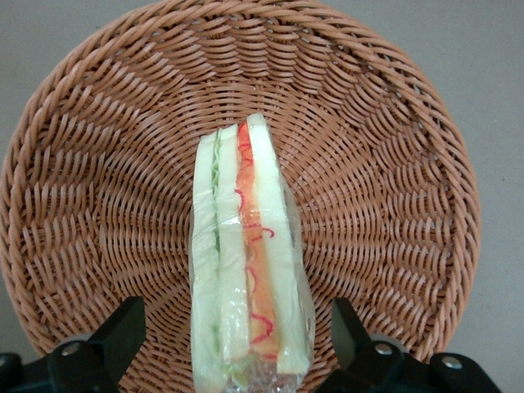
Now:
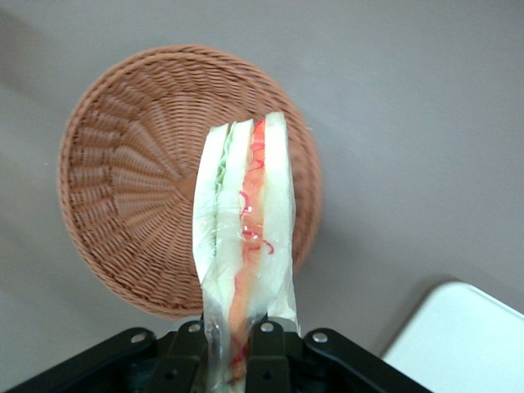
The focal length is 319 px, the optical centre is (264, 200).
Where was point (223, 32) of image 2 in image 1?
out of view
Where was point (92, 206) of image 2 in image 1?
[60, 250]
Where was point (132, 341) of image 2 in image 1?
on the gripper
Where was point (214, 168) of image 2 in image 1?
moved
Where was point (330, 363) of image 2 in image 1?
on the gripper
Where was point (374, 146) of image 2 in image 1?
[513, 197]
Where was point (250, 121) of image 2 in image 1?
moved
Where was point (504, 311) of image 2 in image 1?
out of view
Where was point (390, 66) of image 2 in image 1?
out of view
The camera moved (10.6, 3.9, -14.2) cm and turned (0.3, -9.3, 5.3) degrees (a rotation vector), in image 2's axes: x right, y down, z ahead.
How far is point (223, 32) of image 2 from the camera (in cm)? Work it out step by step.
In image 1: out of view, so can't triangulate
Depth by eye ≈ 35.8 cm
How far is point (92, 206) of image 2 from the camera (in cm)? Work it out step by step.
In image 1: (60, 250)
Lens distortion: small
Without the rotation = (60, 250) rotated by (-0.3, 9.3, -5.3) degrees = (131, 262)
Shift in y = 262 - 206 = 56 px
Pixels from centre = 262 - 200 = 62 px
Depth = (focal length · move down - pixels from centre · move ahead) / shift = (319 · 3.9 - 62 · (-14.2)) / 56 = (1244.1 - (-880.4)) / 56 = 2124.5 / 56 = 37.9 cm
